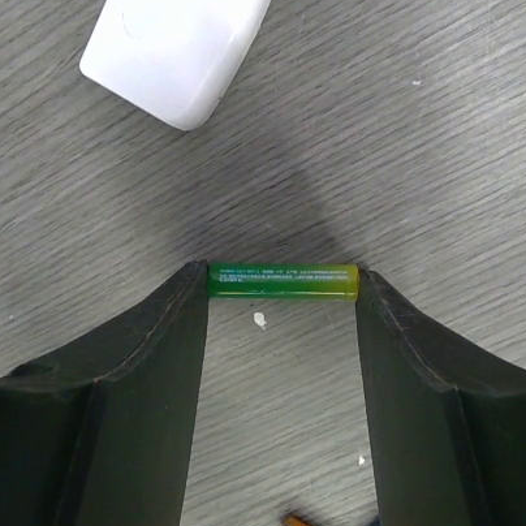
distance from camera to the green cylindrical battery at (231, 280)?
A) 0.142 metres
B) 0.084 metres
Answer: A
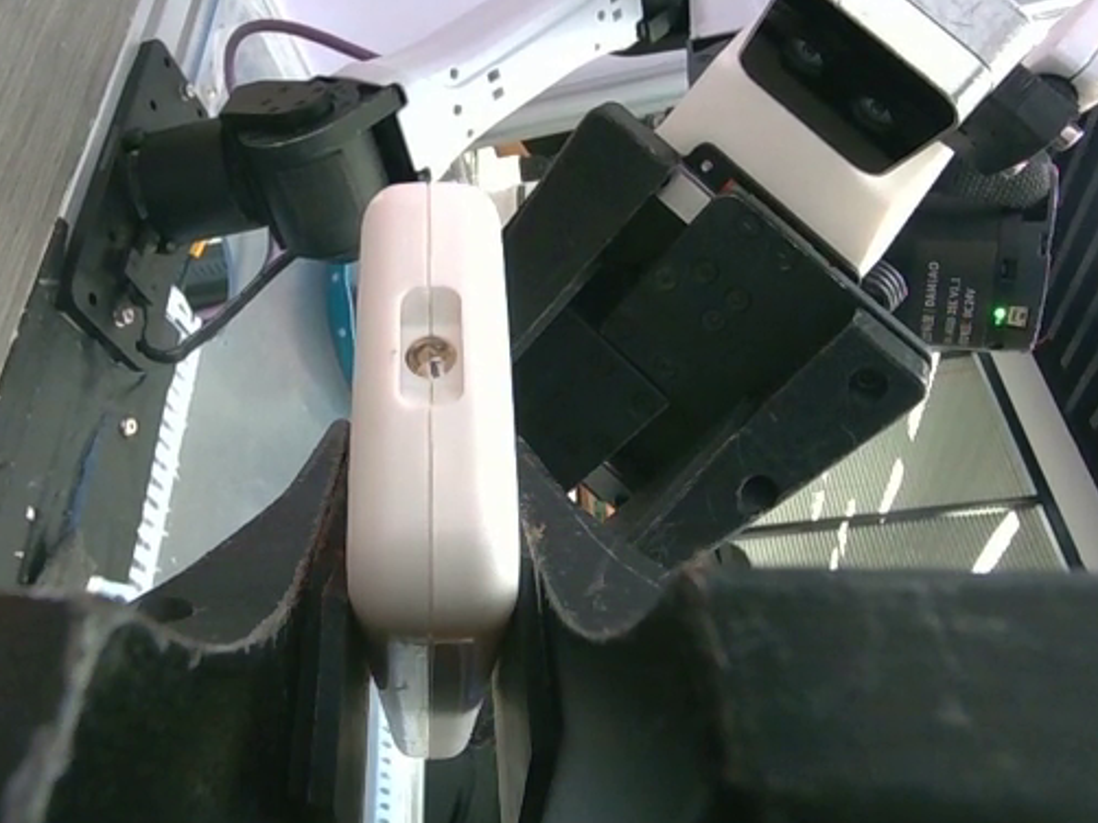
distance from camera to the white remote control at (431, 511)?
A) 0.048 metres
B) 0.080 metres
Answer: B
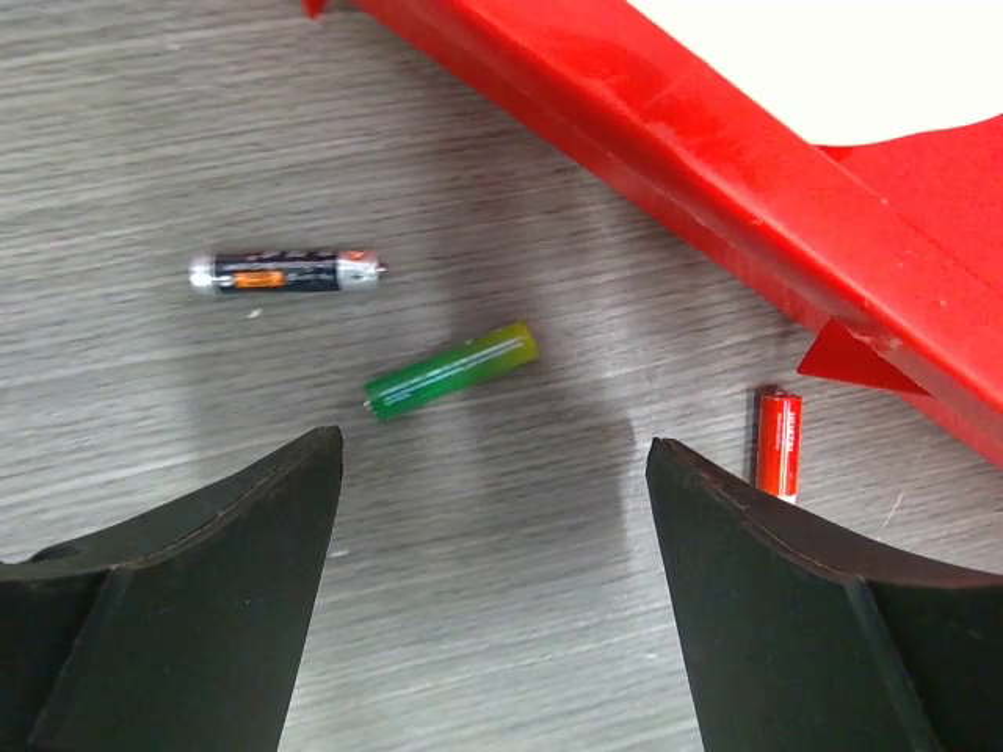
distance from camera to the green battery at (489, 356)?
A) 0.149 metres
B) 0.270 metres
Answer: A
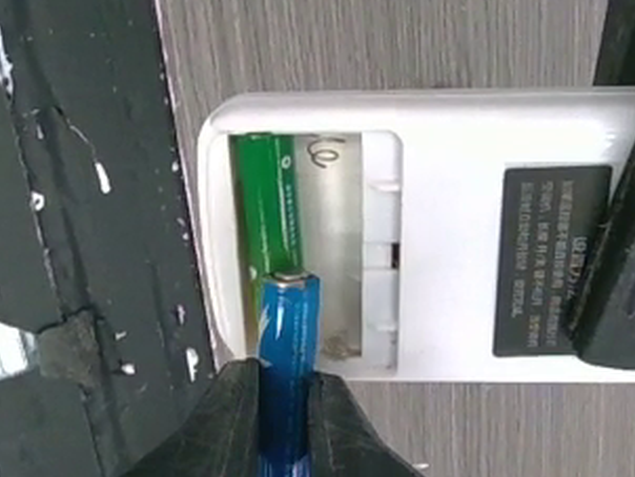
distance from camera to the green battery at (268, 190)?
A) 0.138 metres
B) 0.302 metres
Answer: A
